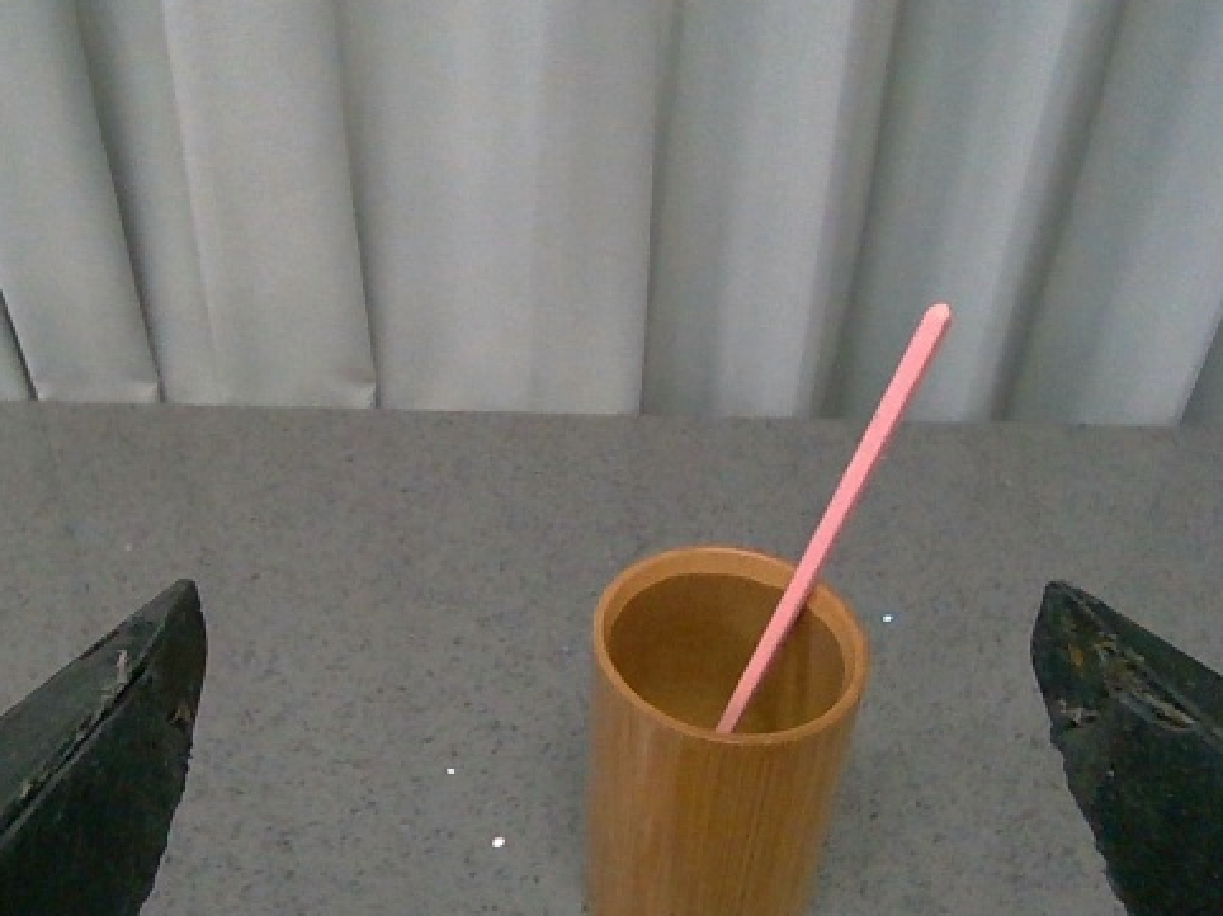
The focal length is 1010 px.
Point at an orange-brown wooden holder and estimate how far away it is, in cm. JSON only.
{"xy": [709, 823], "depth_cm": 29.5}
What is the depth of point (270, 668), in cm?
46.3
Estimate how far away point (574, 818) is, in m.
0.40
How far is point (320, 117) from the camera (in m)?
0.56
